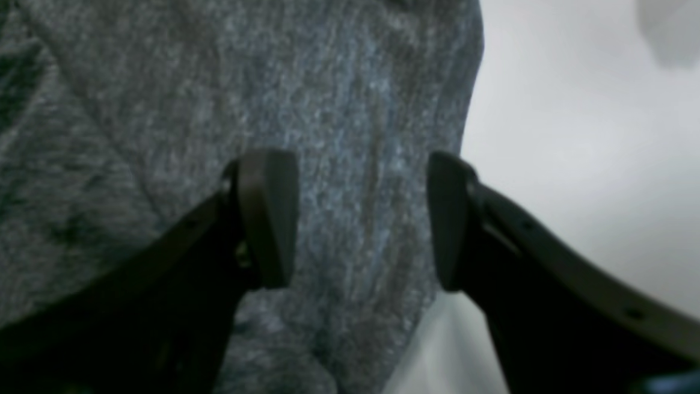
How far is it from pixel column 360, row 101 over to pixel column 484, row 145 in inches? Approximately 2.7 in.
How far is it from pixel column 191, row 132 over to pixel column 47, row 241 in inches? Approximately 2.7 in.
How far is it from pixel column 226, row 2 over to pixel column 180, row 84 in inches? Approximately 1.6 in.
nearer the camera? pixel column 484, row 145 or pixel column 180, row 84 Pixel column 180, row 84.
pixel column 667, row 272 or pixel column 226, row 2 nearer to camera Pixel column 226, row 2.
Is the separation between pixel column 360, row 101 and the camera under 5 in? Nope.
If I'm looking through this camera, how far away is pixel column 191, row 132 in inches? Approximately 5.6 in.
